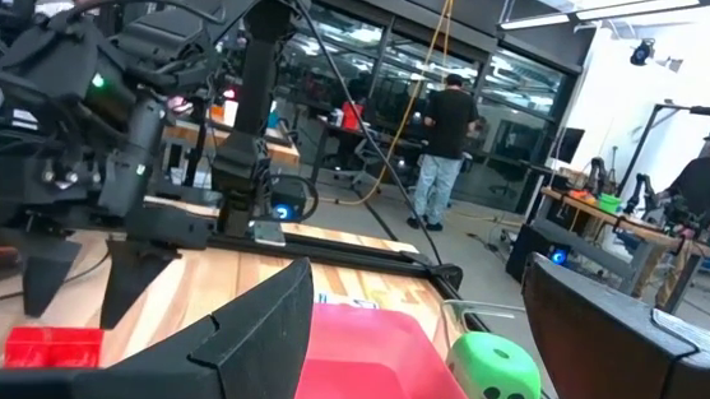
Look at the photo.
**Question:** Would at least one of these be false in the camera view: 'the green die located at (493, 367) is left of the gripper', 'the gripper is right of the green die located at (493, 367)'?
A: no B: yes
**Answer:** B: yes

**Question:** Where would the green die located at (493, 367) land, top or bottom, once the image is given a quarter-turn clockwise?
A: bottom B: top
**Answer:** A: bottom

